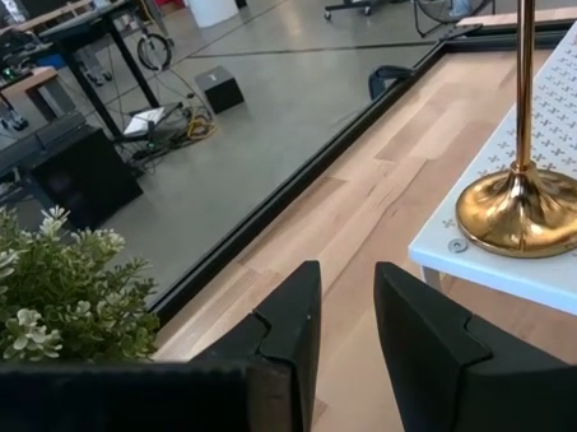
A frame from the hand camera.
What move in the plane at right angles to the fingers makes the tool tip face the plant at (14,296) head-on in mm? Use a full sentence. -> To center the plant at (14,296) on the tool axis, the gripper moves 196 mm to the left and 85 mm down.
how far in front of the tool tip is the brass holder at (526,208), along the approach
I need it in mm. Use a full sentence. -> Depth-wise, along the approach, the brass holder at (526,208) lies in front of the fingers by 94 mm.
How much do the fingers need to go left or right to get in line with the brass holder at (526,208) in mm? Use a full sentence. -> The off-center distance of the brass holder at (526,208) from the gripper centerline is 96 mm to the right.
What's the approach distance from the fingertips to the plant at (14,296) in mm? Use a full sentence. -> Ignoring sideways offset, the plant at (14,296) is ahead of the fingertips along the approach axis by 124 mm.
